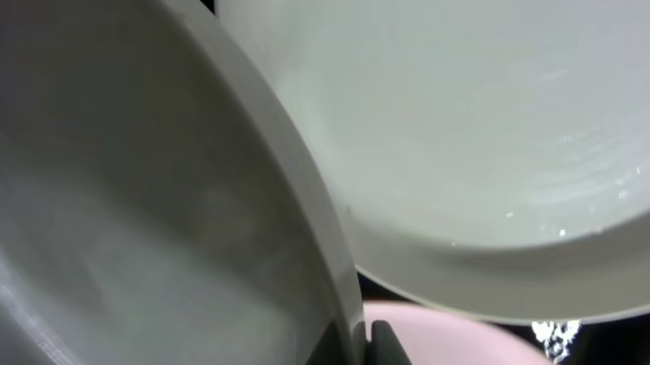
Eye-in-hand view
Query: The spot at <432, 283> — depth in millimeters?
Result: 152 mm.
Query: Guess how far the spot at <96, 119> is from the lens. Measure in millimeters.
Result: 125 mm.
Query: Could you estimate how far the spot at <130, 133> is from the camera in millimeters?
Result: 122 mm.
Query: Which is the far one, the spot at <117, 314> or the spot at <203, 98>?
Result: The spot at <117, 314>.
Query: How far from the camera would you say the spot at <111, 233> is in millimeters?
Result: 134 mm.
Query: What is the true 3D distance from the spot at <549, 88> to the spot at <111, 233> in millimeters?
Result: 143 mm.
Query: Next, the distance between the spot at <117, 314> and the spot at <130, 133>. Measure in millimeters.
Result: 58 mm.
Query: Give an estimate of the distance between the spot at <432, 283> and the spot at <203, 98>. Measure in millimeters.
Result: 97 mm.
